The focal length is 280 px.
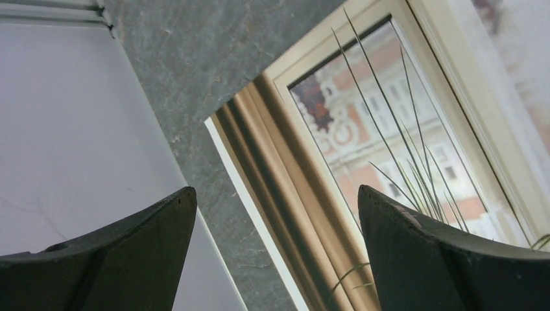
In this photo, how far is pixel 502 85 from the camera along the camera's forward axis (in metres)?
0.17

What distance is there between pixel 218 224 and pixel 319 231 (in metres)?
0.17

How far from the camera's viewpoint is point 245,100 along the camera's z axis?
0.29 m

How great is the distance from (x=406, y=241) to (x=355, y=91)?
15.2 centimetres

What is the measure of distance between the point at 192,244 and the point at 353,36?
0.39 metres

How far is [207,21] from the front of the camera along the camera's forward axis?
291mm

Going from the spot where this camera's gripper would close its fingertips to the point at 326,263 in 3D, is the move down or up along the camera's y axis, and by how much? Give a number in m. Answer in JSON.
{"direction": "down", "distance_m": 0.093}

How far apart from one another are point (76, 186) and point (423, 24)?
43.8 cm

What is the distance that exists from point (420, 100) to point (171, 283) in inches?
7.38

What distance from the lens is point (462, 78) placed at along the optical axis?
176 mm

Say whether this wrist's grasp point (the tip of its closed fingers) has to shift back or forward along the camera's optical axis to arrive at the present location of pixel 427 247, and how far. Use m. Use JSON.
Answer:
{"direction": "back", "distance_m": 0.070}

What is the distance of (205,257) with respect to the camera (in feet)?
1.49

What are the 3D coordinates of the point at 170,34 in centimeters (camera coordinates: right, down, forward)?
(-12.9, -14.6, 33.1)

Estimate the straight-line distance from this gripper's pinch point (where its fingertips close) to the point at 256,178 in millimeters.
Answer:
169

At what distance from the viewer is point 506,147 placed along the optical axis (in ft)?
0.57

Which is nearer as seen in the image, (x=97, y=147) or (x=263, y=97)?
(x=263, y=97)

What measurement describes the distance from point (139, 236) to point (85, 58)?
18.17 inches

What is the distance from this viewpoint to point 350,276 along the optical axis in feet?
0.92

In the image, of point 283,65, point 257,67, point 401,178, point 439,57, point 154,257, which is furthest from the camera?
point 257,67

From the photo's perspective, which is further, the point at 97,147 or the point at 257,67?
the point at 97,147

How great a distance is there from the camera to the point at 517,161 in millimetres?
173

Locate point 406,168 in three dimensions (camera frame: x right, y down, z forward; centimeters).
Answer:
(9.8, 0.9, 21.5)

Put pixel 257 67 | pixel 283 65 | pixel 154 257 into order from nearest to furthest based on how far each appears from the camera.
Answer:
pixel 154 257 < pixel 283 65 < pixel 257 67

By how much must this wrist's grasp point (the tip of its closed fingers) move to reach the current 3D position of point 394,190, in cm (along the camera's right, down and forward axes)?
(9.5, 0.9, 7.6)

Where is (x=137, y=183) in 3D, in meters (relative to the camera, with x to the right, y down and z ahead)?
(-0.220, 0.041, 0.433)

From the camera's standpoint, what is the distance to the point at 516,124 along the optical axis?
168 millimetres

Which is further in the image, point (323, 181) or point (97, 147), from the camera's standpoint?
point (97, 147)
